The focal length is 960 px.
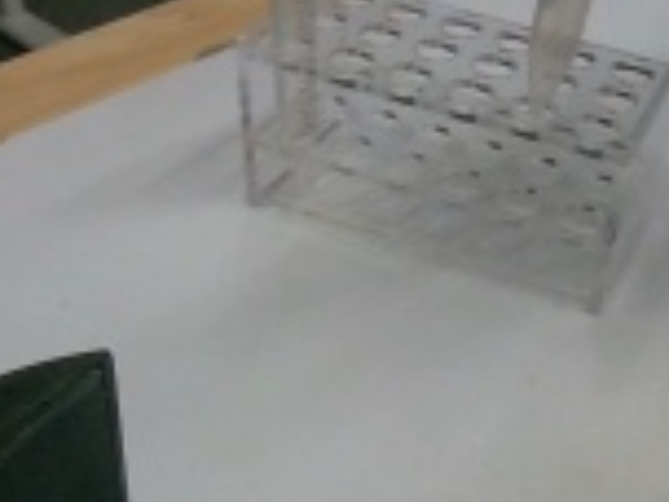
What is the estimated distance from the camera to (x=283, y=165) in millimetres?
396

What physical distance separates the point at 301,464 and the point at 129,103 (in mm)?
242

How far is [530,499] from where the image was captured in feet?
0.95

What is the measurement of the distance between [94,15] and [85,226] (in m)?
1.66

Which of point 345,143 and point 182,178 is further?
point 182,178

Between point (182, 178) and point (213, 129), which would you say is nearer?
point (182, 178)

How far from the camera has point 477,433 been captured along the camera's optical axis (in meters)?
0.31

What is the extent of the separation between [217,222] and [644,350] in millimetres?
180

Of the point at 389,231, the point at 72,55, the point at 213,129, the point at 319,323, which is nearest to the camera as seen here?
the point at 319,323

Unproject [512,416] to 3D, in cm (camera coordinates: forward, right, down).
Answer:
(31.8, 6.1, 5.6)

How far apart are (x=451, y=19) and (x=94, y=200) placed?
0.540 ft

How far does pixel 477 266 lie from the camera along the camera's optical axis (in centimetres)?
38.0

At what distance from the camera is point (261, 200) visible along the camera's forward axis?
41.2cm

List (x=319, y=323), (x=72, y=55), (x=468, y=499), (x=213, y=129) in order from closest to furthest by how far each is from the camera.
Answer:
(x=468, y=499) < (x=319, y=323) < (x=213, y=129) < (x=72, y=55)

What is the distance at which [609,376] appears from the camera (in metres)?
0.33

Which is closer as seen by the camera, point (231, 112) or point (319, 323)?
point (319, 323)

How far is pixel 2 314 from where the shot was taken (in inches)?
14.33

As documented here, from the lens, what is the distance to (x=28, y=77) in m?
0.54

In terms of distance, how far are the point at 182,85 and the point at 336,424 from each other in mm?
239

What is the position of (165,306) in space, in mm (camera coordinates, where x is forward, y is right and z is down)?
(366, -61, 21)

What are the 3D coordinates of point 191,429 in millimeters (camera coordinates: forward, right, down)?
(317, -45, 58)

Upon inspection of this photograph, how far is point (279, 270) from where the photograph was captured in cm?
38.3
